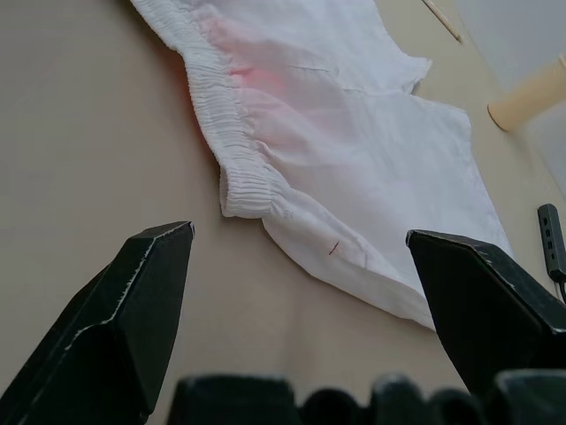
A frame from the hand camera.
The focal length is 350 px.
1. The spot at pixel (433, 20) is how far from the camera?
Roughly 609 mm.
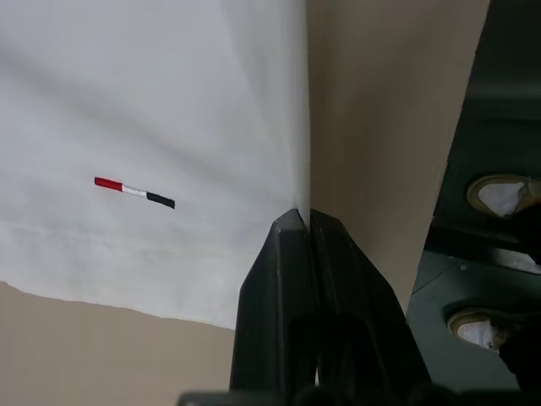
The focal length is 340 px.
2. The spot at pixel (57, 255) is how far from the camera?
Roughly 153 mm.
